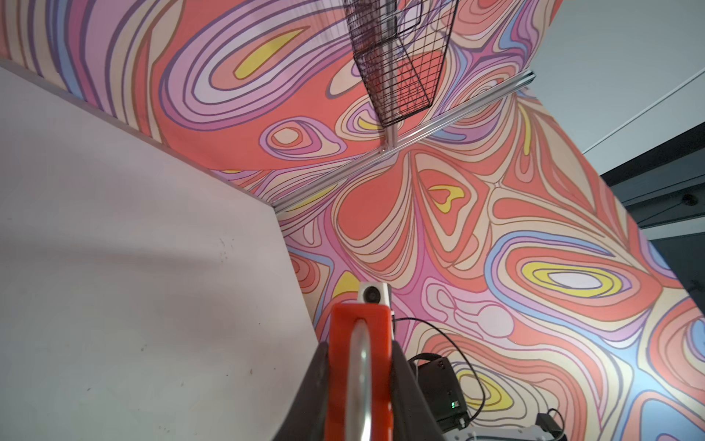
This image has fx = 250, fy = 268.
**Question:** Depth check: which is nearer the camera, the point at x=324, y=202 or the point at x=460, y=408?
**Answer:** point at x=460, y=408

**Question:** Does the point at x=88, y=416 appear closer to the camera than the point at x=253, y=181 in this picture? Write 1 for yes and 0 for no.
**Answer:** 1

**Question:** Which is closer to where the photo was taken from, the point at x=557, y=268 or the point at x=209, y=158?
**Answer:** point at x=209, y=158

